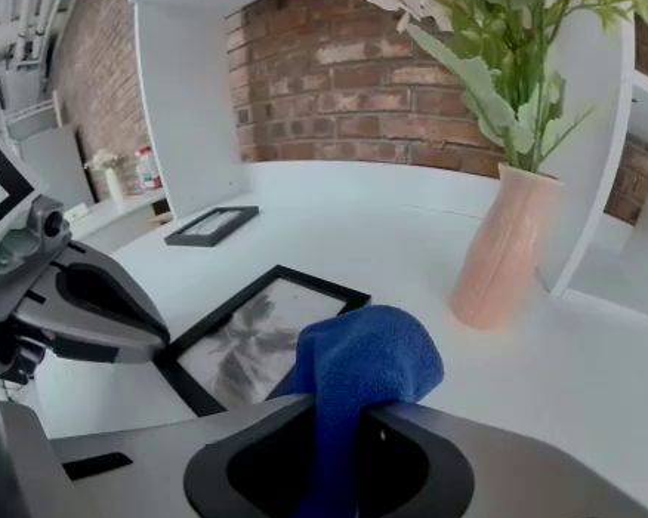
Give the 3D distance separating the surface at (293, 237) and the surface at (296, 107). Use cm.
Around 41.1cm, point to point.
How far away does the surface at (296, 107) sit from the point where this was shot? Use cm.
Roughly 52.9cm from the viewpoint.
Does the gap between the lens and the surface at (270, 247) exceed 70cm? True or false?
false
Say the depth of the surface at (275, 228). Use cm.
Roughly 37.0cm from the viewpoint.
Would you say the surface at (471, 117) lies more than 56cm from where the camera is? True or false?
false
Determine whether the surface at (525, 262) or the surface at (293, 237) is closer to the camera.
Going with the surface at (525, 262).
